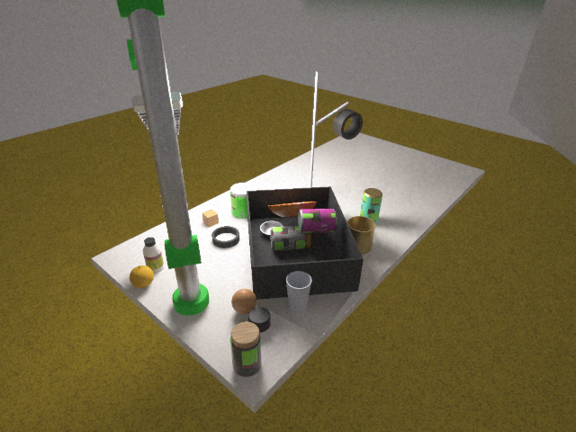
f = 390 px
**Camera distance of the bowl @ (291, 208) in m?**
About 1.20m.

**Say which is more distant from the camera: the point at (287, 218) or the jar @ (246, 349).**
The point at (287, 218).

**What depth does the camera see the cylinder @ (260, 318) at in m?**
About 0.97m.

**The can @ (371, 203) is it farther from camera than the point at (20, 378)?**
No.

**Camera-to-point at (121, 350) range in m?**
About 2.04m.

**Can you tell how far the point at (173, 167) is from the camera in m?**
About 0.84m.

